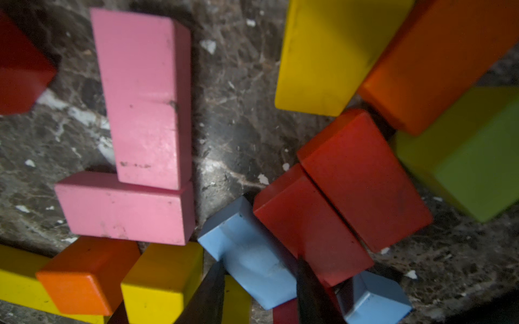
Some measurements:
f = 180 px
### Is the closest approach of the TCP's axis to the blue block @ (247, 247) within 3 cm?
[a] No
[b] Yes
b

